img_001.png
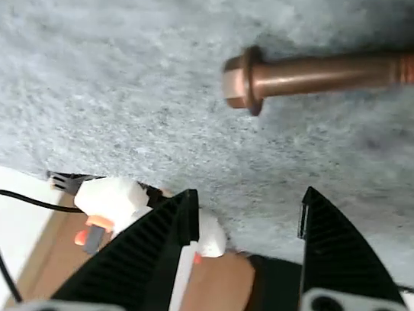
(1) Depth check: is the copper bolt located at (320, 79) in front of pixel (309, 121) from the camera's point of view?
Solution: Yes
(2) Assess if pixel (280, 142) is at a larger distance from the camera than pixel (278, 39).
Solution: Yes
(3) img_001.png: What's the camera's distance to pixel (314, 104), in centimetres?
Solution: 12.6 cm
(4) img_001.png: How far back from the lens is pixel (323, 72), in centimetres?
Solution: 9.9 cm
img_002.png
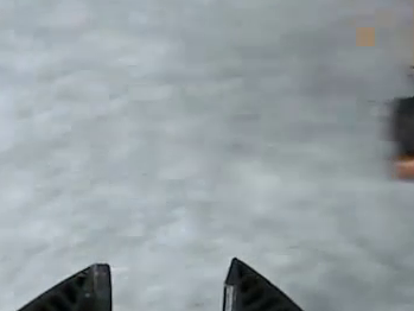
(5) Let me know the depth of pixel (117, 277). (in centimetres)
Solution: 19.4 cm
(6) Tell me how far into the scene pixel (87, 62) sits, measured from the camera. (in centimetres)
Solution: 17.9 cm
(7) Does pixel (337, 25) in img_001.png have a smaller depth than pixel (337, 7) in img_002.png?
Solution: Yes
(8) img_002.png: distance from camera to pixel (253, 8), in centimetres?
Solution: 18.4 cm
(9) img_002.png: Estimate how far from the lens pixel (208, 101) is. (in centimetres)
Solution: 18.7 cm
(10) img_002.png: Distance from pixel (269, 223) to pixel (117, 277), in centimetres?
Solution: 5.9 cm
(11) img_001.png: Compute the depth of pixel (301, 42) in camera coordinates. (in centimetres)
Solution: 10.4 cm
